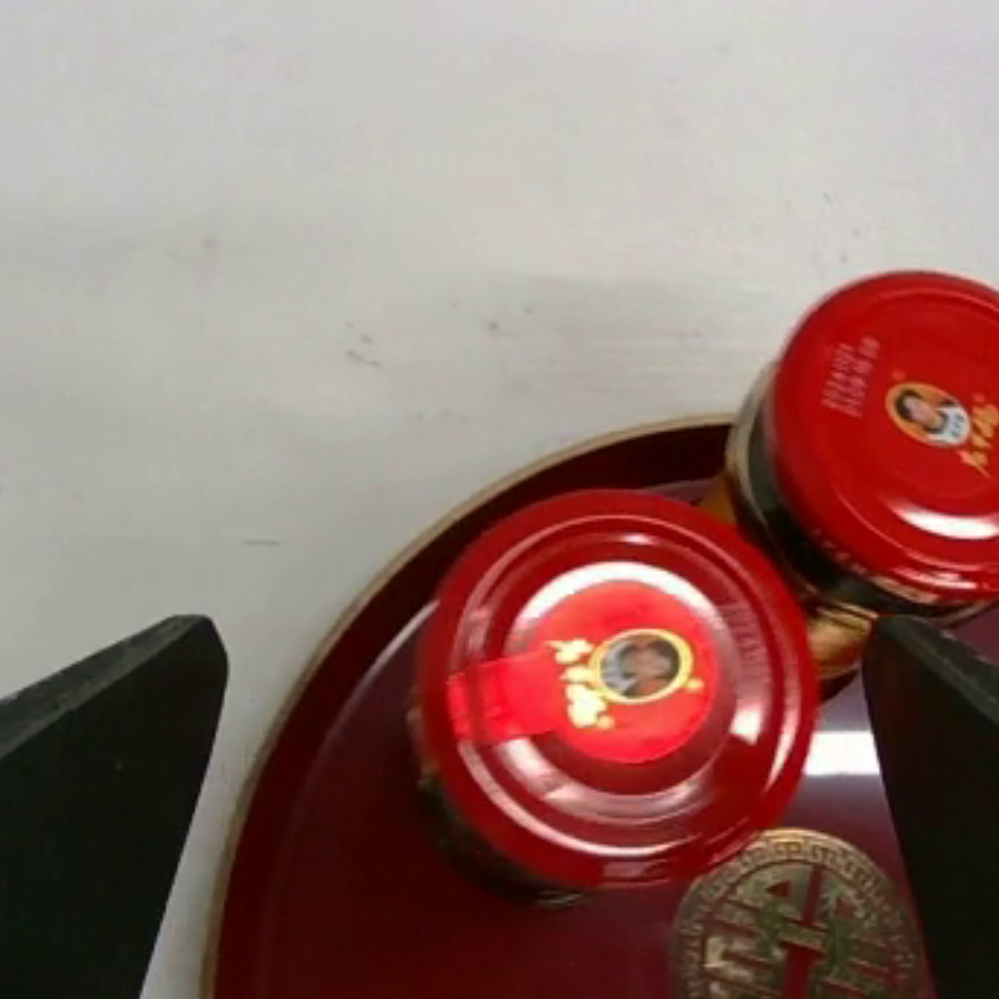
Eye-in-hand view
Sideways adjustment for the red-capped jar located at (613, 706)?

right: 1.1 centimeters

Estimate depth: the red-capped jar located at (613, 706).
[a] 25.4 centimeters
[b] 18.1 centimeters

b

